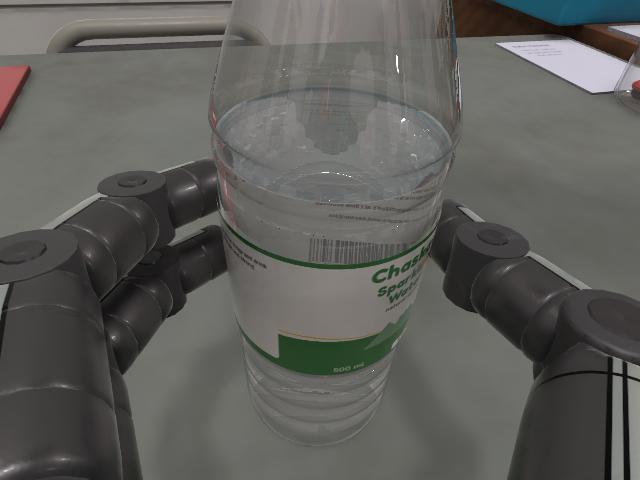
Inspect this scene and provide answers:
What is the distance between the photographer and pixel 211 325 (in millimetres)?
214

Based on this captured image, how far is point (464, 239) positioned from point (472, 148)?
0.988 feet

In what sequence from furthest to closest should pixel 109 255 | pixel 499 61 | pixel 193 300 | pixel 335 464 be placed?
1. pixel 499 61
2. pixel 193 300
3. pixel 335 464
4. pixel 109 255

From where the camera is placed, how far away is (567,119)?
0.429 metres

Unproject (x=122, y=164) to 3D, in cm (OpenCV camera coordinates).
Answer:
(-16.2, -6.2, 32.9)

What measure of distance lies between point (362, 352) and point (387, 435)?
0.076 meters

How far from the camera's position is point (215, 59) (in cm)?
52.7

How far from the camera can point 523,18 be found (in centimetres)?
77.9

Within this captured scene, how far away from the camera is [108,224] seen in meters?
0.084

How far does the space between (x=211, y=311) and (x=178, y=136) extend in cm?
21.1

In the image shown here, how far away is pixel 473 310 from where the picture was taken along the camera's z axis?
0.348ft

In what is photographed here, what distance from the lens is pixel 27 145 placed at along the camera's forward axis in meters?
0.346

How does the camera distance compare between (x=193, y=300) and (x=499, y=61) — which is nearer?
(x=193, y=300)

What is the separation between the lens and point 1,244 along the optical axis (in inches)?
2.88

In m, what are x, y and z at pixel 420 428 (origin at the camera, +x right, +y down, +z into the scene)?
(0.044, 0.083, 0.178)

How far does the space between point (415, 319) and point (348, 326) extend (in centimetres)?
12.3

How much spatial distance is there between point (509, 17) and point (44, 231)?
3.275 feet

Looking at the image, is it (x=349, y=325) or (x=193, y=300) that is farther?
(x=193, y=300)

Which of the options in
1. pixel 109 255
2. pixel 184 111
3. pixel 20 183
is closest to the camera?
pixel 109 255

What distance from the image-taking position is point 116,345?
9.0 centimetres

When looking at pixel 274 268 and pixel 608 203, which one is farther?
pixel 608 203

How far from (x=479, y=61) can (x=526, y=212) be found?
0.355 metres

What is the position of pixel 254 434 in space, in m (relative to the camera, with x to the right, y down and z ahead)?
(-0.028, 0.084, 0.173)
